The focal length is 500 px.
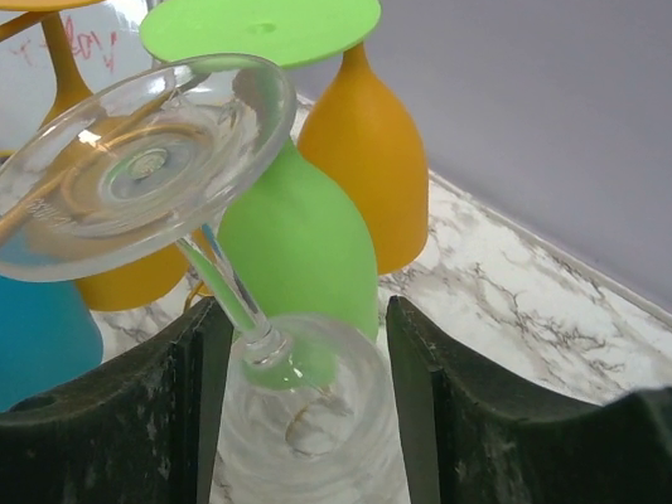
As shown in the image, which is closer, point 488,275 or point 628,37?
point 628,37

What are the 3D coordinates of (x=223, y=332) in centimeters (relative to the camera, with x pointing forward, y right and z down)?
(13.6, -3.1, 2.2)

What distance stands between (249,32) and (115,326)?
38.7cm

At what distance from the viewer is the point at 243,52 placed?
13.8cm

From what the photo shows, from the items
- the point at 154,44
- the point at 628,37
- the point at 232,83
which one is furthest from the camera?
the point at 628,37

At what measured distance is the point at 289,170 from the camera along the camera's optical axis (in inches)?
7.79

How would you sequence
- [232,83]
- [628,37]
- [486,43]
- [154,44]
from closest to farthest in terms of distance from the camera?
[232,83]
[154,44]
[628,37]
[486,43]

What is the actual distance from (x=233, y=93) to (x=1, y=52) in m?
0.598

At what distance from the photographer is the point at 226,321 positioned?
137 mm

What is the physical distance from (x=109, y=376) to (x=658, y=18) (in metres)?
0.489

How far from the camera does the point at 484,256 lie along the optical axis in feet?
1.844

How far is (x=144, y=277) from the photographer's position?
0.269m

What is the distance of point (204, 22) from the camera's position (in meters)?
0.153

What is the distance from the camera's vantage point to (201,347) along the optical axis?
0.111 metres

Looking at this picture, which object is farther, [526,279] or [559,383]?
[526,279]

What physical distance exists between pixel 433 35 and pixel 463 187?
0.189 metres

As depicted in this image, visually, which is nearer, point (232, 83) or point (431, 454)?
point (431, 454)

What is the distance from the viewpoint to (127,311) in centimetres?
47.2

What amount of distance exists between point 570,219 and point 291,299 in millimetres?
458

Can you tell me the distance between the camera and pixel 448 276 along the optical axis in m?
0.538

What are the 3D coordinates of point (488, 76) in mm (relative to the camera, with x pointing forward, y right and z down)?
(535, 166, -191)

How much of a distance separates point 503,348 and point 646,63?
0.933 feet

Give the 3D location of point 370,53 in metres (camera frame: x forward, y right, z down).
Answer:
(0.629, 0.043, -0.255)
